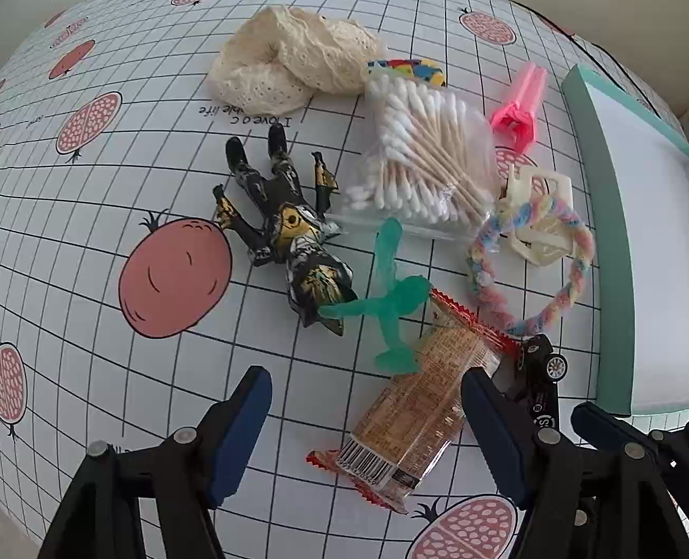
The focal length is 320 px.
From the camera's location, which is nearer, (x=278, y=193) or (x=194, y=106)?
(x=278, y=193)

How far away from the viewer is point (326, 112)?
0.18 m

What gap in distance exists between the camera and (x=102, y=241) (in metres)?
0.16

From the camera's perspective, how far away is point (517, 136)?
179mm

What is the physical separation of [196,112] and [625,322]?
302 millimetres

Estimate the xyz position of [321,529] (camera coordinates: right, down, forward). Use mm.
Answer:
(-13, 124, 125)

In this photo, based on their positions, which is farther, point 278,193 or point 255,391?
point 278,193

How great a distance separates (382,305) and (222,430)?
82mm

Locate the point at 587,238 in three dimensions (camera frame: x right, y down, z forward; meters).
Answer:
(0.121, -0.022, 0.128)

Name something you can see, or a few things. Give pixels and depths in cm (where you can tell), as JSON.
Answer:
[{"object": "cream hair clip", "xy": [538, 190]}, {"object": "wrapped snack bar", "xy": [418, 410], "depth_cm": 11.9}, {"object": "pastel braided ring", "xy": [527, 267]}, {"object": "cream lace cloth", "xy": [291, 64]}, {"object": "pink clip", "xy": [521, 107], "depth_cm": 17.0}, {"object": "tablecloth", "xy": [76, 253]}]

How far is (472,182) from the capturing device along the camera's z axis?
5.68 inches

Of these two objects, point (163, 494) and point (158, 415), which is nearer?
point (163, 494)

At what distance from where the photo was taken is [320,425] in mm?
139

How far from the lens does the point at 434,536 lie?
0.411 feet

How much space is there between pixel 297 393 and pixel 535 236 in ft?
0.46

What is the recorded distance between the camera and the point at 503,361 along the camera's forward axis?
151mm

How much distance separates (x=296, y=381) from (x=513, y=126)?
0.20 m

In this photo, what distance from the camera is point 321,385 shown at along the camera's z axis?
0.474ft
